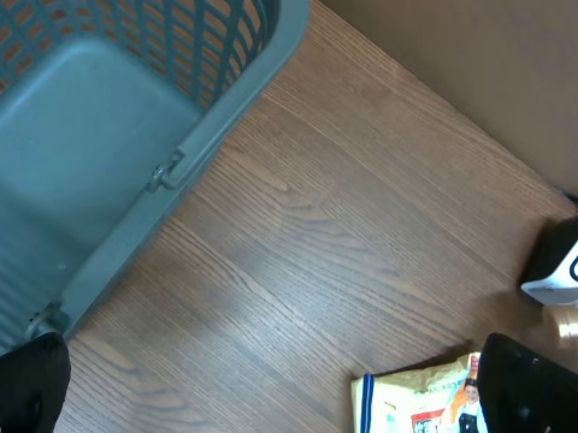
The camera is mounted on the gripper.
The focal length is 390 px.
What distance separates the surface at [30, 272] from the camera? 413mm
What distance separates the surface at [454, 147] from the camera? 574mm
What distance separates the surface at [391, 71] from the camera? 575mm
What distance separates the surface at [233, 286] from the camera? 476mm
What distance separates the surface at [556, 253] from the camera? 521mm
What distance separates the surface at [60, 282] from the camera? 418mm
